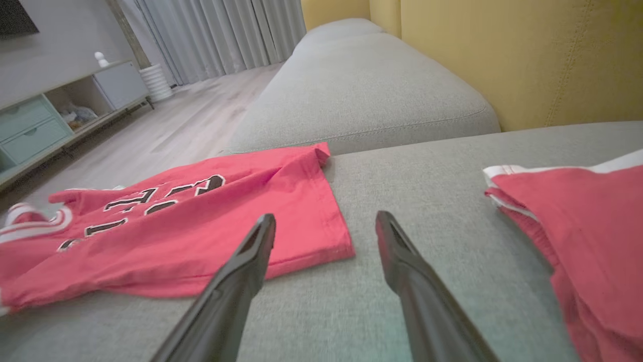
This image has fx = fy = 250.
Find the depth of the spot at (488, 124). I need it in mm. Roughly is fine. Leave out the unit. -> 435
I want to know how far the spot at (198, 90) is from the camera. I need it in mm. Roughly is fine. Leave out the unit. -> 2887
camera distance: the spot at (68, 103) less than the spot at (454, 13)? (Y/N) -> N.
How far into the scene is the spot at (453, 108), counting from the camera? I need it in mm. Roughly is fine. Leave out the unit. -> 438
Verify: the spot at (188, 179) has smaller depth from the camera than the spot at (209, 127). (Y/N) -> Y.
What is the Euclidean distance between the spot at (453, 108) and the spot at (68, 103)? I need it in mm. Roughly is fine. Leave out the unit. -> 2912
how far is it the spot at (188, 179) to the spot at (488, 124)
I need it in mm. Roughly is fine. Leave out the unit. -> 495
